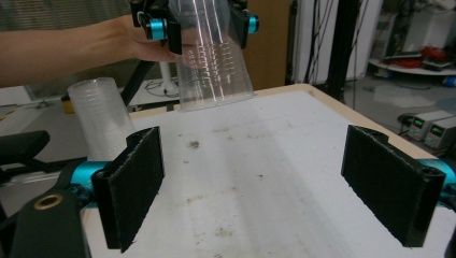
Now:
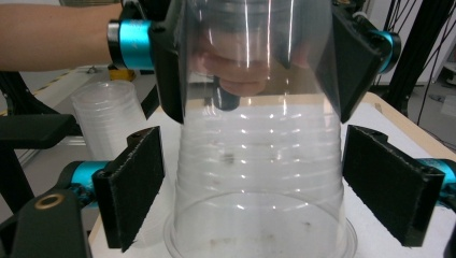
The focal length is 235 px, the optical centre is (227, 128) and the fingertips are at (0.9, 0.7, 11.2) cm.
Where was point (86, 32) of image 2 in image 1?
[74, 46]
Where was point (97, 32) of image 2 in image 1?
[84, 45]
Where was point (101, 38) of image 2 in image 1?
[89, 48]
